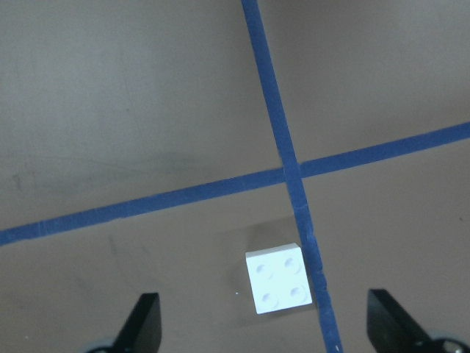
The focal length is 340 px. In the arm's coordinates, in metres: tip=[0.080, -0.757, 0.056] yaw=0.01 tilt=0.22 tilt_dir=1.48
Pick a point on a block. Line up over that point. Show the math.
Block: at (276, 268)
Where the gripper would land: (256, 284)
Gap right in the picture ~ 0.011 m
Gap up in the picture ~ 0.008 m
Picture right, in the arm's axes = (cos(yaw), sin(yaw)) = (cos(0.01), sin(0.01)) = (1.000, 0.010)
Picture up, in the arm's axes = (-sin(yaw), cos(yaw)) = (-0.010, 1.000)
Move = gap right * picture right + gap up * picture up = 0.011 * (1.000, 0.010) + 0.008 * (-0.010, 1.000) = (0.011, 0.008) m
Target = tip + move = (0.080, -0.757) + (0.011, 0.008) = (0.091, -0.749) m
Length of the move = sqrt(0.011**2 + 0.008**2) = 0.014 m
Lined up before the move (within 0.02 m)? 0.014 < 0.02, so yes
